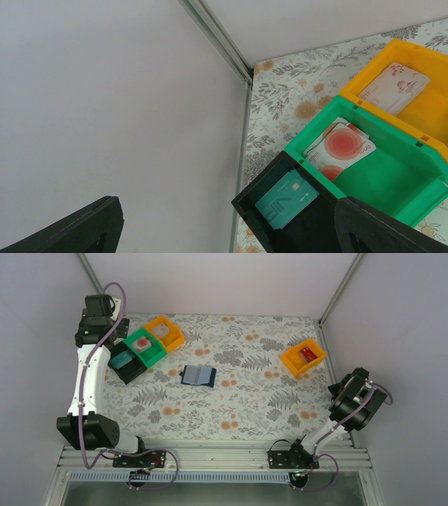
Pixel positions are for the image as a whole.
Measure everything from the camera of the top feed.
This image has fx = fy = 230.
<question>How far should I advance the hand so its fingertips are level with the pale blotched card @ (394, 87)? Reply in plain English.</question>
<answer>The pale blotched card @ (394, 87) is 27.5 centimeters ahead.</answer>
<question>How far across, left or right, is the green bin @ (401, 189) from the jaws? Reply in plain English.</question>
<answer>Looks like 25.4 centimeters right.</answer>
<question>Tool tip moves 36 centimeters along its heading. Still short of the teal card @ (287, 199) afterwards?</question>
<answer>No.</answer>
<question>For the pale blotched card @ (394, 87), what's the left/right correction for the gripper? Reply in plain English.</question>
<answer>Just about 25.7 centimeters right.</answer>
